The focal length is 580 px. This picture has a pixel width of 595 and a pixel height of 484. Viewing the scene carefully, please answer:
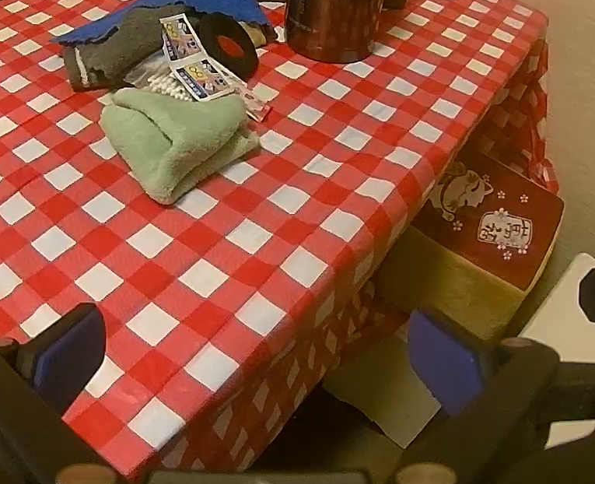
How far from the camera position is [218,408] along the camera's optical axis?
0.39 metres

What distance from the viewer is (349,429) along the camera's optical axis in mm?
1148

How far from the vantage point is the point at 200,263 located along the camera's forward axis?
0.44 metres

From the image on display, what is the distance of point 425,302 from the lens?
2.925 ft

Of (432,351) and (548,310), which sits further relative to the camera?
(548,310)

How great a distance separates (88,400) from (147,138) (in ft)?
0.73

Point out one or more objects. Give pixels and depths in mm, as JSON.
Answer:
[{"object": "red-lidded storage box", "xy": [495, 232], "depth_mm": 825}, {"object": "folded green towel", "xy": [180, 142], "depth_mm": 449}, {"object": "grey sock", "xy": [110, 53], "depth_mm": 540}]

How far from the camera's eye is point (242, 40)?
60.9cm

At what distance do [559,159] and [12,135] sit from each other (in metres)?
0.86

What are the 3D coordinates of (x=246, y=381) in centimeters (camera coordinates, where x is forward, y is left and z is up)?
(40.2, 3.4, -9.8)

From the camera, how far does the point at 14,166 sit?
48.4 centimetres

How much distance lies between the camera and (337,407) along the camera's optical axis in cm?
117.7

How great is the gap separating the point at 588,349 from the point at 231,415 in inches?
23.19

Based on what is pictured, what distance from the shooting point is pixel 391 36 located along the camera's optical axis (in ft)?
2.27

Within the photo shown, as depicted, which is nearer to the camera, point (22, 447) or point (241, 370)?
point (22, 447)

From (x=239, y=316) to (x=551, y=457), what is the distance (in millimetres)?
357

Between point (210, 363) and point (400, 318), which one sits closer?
point (210, 363)

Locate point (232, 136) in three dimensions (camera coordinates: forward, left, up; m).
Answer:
(0.507, 0.057, 0.093)
